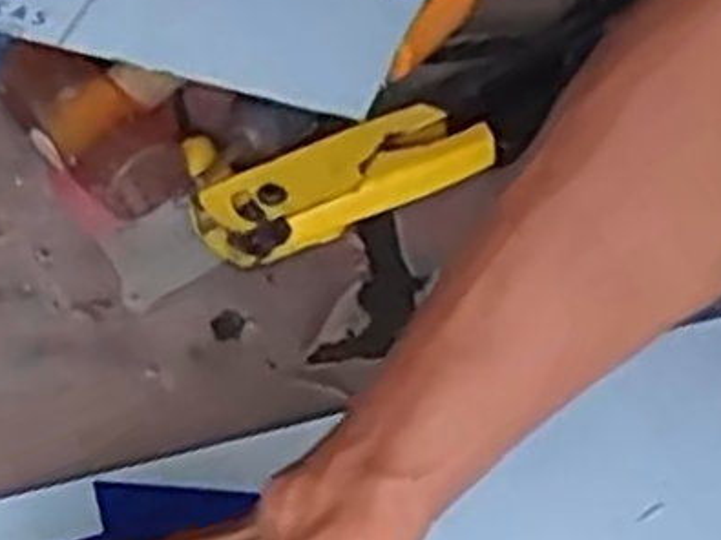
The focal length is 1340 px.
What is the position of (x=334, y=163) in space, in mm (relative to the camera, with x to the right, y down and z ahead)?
(-12, -48, 597)

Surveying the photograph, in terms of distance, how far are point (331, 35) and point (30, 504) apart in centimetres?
23.3

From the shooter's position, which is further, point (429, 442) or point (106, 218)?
point (106, 218)

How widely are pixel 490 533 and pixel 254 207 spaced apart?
0.564 feet

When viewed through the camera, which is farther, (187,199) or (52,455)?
(187,199)

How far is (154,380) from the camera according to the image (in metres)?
0.554

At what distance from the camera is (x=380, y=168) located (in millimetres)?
600

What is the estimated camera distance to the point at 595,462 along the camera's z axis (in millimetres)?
526

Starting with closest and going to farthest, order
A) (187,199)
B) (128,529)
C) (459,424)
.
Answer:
(459,424)
(128,529)
(187,199)

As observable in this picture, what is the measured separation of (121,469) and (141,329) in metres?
0.070

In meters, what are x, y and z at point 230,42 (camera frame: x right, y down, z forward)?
(-0.057, -0.100, 0.582)

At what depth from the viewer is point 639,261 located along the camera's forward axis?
39.4 centimetres

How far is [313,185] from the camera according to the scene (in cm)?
59.0

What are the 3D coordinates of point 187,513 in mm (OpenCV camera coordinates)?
(-68, 94, 518)

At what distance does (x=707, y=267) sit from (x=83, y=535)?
9.92 inches

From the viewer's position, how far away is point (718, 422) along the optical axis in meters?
0.540

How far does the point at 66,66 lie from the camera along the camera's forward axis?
595 mm

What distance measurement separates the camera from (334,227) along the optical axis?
0.596 m

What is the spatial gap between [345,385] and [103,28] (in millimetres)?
196

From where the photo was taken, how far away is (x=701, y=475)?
1.735 feet

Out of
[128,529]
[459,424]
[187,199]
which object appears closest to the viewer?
[459,424]

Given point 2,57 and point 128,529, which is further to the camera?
point 2,57

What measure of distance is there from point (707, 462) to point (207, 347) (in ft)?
0.653
